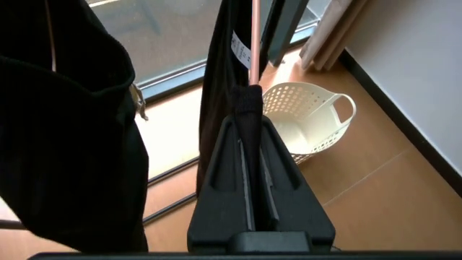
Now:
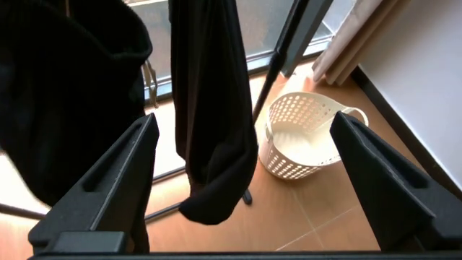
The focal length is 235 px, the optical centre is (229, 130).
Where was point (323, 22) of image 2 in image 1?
[308, 6]
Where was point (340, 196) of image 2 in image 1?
[335, 179]
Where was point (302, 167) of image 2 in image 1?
[295, 155]
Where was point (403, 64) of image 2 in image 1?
[389, 45]
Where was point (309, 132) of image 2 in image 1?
[301, 120]
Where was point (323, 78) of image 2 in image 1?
[311, 64]
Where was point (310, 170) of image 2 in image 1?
[303, 158]
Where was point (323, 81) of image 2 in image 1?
[312, 67]
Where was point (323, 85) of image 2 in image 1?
[312, 71]
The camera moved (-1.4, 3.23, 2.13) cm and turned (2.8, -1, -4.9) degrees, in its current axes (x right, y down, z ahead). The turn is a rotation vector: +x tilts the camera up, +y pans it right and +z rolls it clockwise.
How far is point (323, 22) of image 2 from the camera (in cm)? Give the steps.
Match in image 1: (308, 6)
Lens distortion: small
With the camera's turn undone = (308, 6) rotated by (-2.8, 1, 4.9) degrees = (320, 27)
Disparity in y = 27 - 22 = 5 px, too small to triangulate
Depth ~ 164.6 cm
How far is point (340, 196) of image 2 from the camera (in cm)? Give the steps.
Match in image 1: (335, 179)
Lens distortion: small
With the camera's turn undone = (335, 179) rotated by (-2.8, 1, 4.9) degrees = (336, 201)
Disparity in y = 201 - 196 = 5 px, too small to triangulate
Depth ~ 121.9 cm
